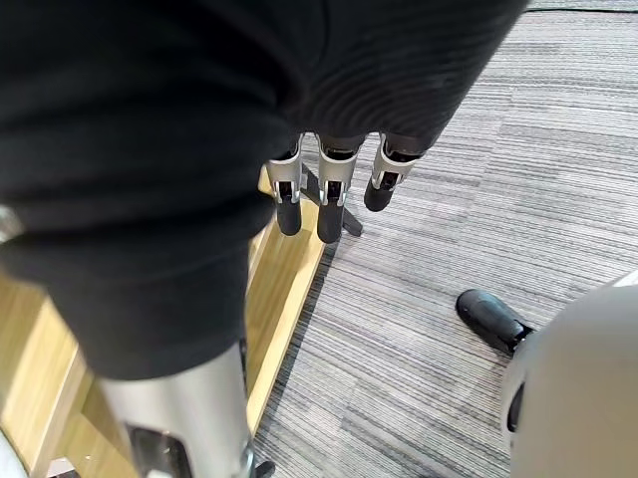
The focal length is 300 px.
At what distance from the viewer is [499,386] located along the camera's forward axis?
48.0 centimetres

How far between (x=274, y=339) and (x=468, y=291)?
354 mm

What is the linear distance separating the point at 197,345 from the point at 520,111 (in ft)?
2.233

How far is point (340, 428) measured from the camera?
1.888 feet

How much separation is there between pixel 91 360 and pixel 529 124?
0.681 m

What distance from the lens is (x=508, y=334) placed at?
1.517 feet

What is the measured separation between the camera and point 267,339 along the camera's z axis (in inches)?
22.24

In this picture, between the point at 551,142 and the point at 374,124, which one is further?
the point at 551,142

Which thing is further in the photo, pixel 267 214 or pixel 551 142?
pixel 551 142

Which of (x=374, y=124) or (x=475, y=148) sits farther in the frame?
(x=475, y=148)

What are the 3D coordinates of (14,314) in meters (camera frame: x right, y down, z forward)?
(-0.319, 0.071, 0.323)

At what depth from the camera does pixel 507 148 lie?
538 mm

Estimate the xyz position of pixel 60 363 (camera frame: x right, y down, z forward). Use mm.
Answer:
(-222, 103, 267)

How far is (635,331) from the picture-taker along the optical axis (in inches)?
5.75

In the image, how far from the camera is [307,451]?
596 mm

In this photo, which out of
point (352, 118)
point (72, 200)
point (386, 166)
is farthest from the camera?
point (386, 166)

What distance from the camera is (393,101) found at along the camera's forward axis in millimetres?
62

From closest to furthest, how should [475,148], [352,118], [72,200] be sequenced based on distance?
[72,200] → [352,118] → [475,148]

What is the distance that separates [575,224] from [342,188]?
52.5 cm

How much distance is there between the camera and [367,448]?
21.60 inches

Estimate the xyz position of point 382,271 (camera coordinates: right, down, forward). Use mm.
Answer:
(142, 45, 597)

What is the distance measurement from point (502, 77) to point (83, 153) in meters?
0.723

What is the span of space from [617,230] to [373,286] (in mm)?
386
